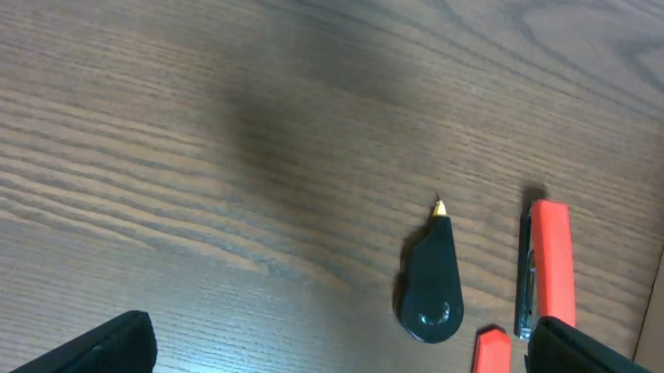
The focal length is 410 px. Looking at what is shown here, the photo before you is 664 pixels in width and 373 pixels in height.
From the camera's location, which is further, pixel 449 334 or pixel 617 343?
pixel 617 343

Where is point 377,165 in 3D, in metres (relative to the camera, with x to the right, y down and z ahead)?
(0.034, -0.015, 0.305)

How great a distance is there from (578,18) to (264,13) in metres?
0.275

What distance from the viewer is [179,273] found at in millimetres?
273

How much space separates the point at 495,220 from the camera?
311 millimetres

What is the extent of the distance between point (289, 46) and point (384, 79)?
0.253ft

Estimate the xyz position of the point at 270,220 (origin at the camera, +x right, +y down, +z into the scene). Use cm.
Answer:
(-4.3, 2.4, 28.7)

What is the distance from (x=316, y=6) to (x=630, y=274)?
0.331 m

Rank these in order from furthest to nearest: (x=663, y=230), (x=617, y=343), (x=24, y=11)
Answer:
(x=663, y=230) > (x=617, y=343) > (x=24, y=11)

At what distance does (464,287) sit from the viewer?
0.299 meters

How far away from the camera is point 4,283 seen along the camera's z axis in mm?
256

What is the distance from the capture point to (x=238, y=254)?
28.0 centimetres

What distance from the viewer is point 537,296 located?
29.1 cm

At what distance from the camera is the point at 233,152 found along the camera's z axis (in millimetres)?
292

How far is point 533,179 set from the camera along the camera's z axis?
32.2cm

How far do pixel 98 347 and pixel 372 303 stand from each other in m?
0.230

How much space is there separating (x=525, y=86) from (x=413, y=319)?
21.3 cm

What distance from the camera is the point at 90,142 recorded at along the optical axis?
0.915 feet

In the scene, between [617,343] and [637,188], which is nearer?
[617,343]

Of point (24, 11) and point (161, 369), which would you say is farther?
point (24, 11)

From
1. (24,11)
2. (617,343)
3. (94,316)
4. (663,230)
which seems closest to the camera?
(94,316)

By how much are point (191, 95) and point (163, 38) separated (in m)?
0.049

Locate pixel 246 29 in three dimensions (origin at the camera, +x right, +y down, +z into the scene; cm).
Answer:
(-6.4, -11.9, 30.9)
